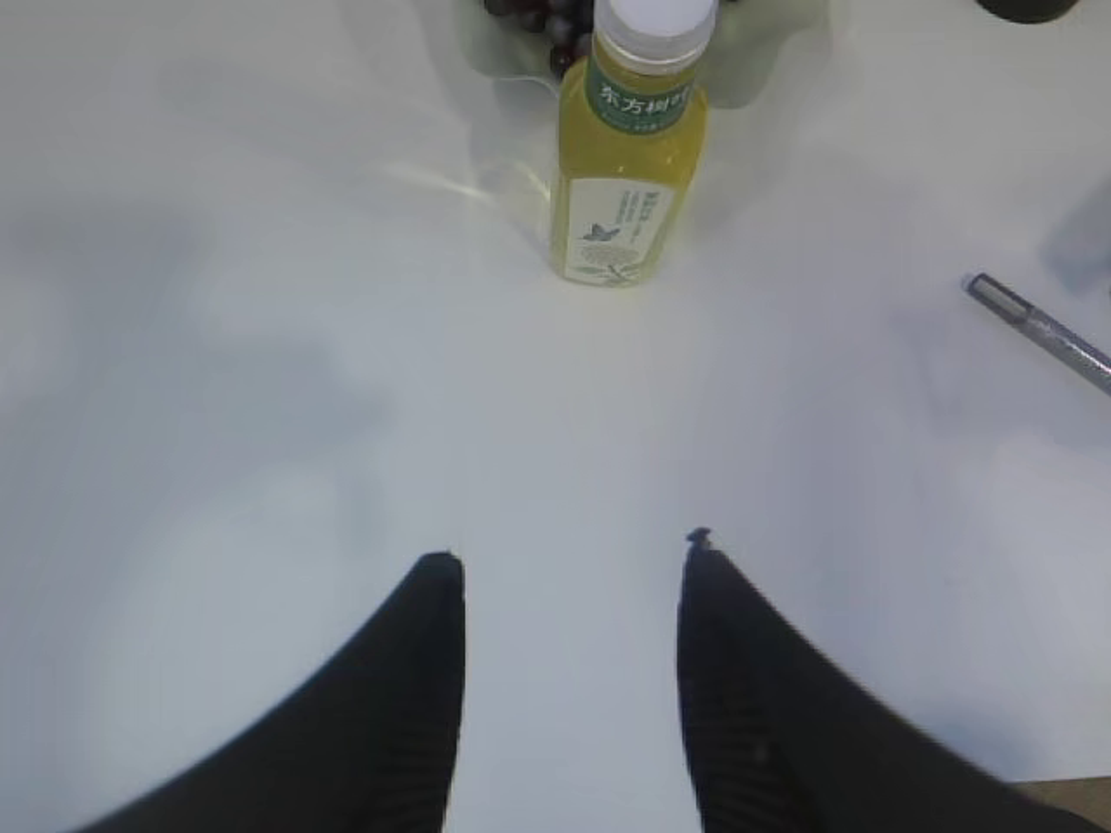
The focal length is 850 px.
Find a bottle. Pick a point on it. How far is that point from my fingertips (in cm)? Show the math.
Where the fingertips would meet: at (572, 613), depth ≈ 12.0 cm
Bottle: at (634, 108), depth ≈ 31.6 cm
Ahead = object depth - fingertip depth = 31.6 - 12.0 = 19.6 cm
Right of the fingertips ≈ 2.7 cm
Down from the fingertips ≈ -13.5 cm
Distance = √(ahead² + right² + down²) = √(19.6² + 2.7² + (-13.5)²) = 24.0 cm
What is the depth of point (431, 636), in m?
0.094
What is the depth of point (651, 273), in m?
0.467
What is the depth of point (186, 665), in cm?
41.6
